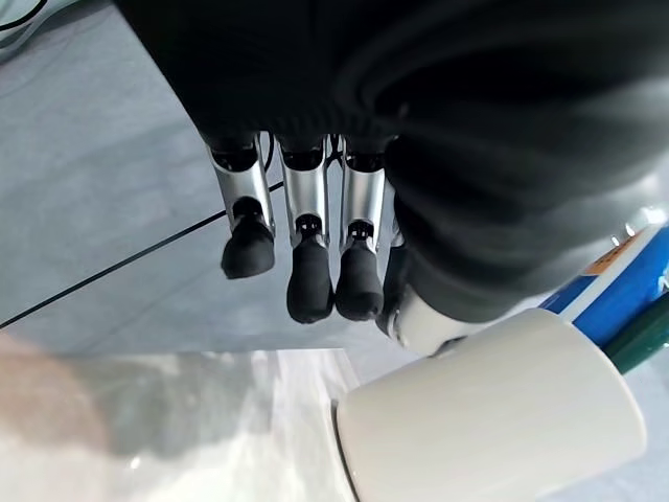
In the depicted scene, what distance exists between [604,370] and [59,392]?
9.06 inches

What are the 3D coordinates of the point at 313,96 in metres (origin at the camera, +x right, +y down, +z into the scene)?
(-0.006, -0.034, 0.065)

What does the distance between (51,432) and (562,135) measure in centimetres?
14.5

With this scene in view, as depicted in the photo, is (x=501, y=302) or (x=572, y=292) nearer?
(x=501, y=302)

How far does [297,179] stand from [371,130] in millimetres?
72

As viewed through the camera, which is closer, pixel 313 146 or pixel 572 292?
pixel 313 146

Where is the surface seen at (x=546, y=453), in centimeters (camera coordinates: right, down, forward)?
(10.2, 9.2, 16.4)

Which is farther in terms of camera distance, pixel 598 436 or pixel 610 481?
pixel 610 481

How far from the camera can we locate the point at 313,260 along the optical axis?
0.461 ft

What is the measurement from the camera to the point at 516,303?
0.086 m

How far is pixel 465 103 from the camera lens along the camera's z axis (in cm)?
5.3

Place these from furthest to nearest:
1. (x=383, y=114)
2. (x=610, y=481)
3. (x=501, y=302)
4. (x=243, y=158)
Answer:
(x=610, y=481), (x=243, y=158), (x=501, y=302), (x=383, y=114)

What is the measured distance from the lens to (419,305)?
10.6 cm

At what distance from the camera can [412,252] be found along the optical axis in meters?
0.086

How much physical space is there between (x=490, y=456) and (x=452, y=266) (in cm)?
13.9

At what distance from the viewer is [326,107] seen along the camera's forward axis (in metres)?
0.067

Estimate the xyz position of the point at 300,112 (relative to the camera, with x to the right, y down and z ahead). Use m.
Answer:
(-0.009, -0.033, 0.070)

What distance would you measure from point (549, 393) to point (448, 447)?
58 millimetres

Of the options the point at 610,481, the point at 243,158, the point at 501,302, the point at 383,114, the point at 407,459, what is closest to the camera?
the point at 383,114

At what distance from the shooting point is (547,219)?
61 millimetres

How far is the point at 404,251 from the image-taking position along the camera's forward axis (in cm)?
10.4

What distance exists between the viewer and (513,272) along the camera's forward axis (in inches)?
2.96
